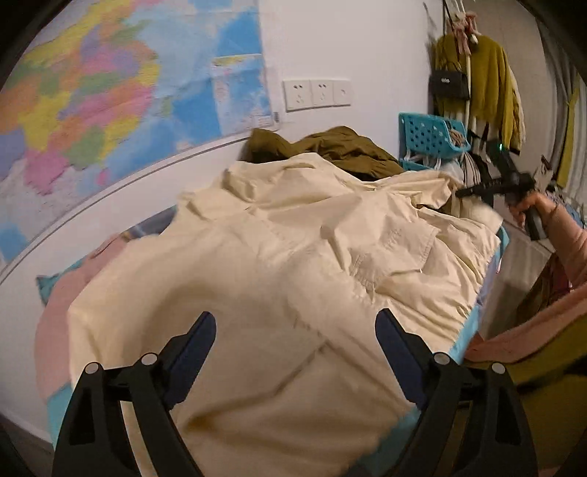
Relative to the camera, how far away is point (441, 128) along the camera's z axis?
0.61 metres

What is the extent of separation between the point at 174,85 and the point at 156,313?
16.56 inches

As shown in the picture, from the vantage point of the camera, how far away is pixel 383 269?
0.23 metres

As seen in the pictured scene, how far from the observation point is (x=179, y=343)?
7.5 cm

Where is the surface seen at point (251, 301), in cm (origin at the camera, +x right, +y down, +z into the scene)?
(-4.3, 4.9, 22.7)

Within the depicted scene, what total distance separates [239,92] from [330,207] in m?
0.35

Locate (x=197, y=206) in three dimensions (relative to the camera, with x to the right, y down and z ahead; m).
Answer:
(-0.184, -0.089, 0.400)

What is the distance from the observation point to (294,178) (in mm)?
395

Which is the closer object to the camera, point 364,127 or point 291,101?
point 291,101

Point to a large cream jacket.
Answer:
[279,257]

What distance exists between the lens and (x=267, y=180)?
40.3cm

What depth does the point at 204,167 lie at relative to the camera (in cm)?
44.9

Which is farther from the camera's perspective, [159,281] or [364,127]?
[364,127]

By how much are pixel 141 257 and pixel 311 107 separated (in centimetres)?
53.6

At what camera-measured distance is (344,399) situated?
16.0cm

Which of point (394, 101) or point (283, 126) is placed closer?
point (283, 126)

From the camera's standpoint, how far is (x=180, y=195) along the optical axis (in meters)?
0.45

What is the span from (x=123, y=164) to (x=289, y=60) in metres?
0.45
